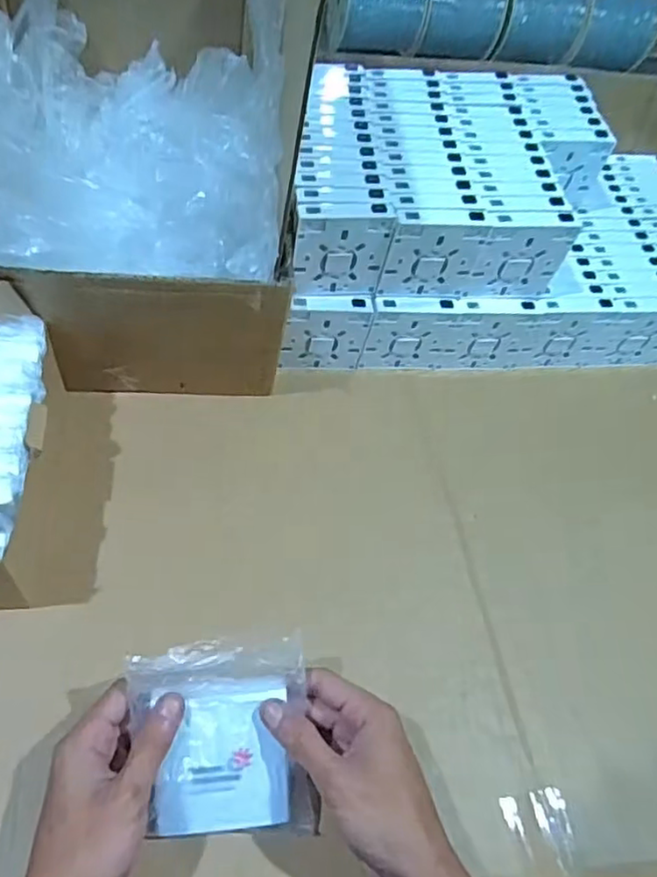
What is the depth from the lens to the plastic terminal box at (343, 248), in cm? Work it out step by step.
Edges: (293, 247), (389, 247)
Real size parallel to the image plane ≈ 8.7 cm
Apparent size = 389 - 293 = 96 px
Focal length ≈ 610 px
Depth = focal length * real size / apparent size = 610 * 8.7 / 96 = 55.3 cm
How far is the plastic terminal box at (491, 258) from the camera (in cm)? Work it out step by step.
Edges: (386, 253), (568, 253)
Real size parallel to the image plane ≈ 17.1 cm
Apparent size = 568 - 386 = 182 px
Depth = focal length * real size / apparent size = 610 * 17.1 / 182 = 57.3 cm
